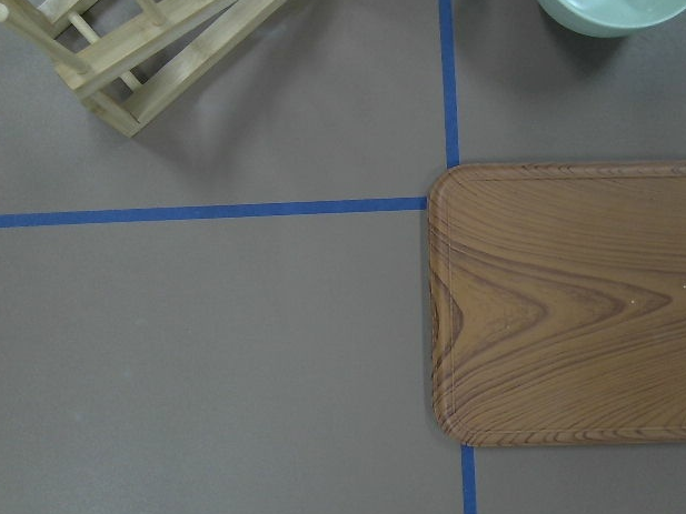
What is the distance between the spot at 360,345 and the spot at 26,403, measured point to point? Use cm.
26.6
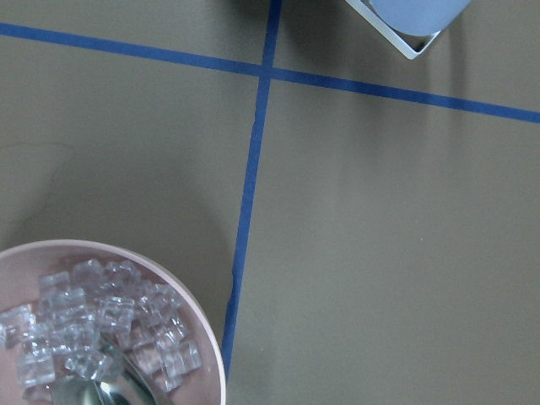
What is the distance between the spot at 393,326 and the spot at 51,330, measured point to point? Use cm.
28.9
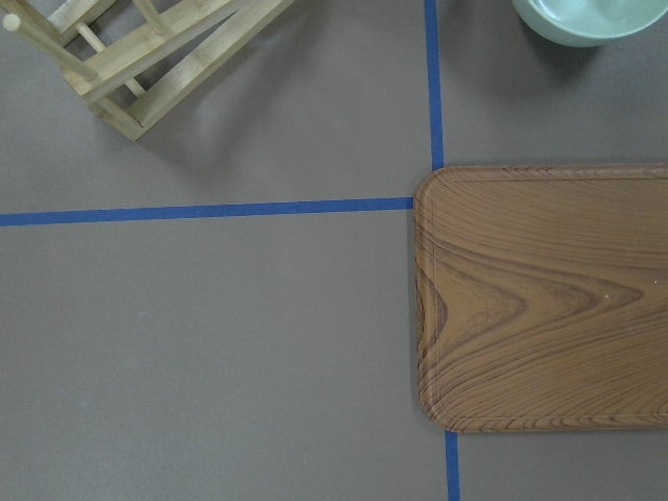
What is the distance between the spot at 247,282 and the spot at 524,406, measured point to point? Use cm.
24.7
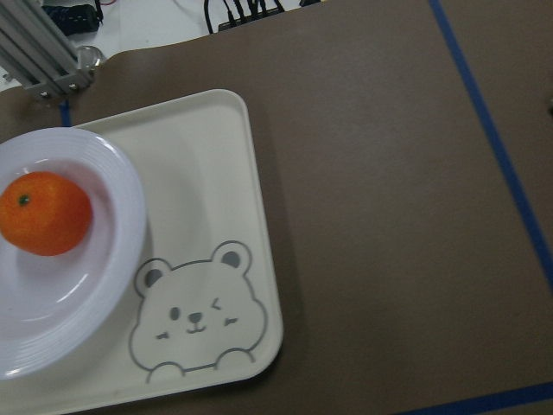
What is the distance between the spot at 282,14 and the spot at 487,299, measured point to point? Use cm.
34.6
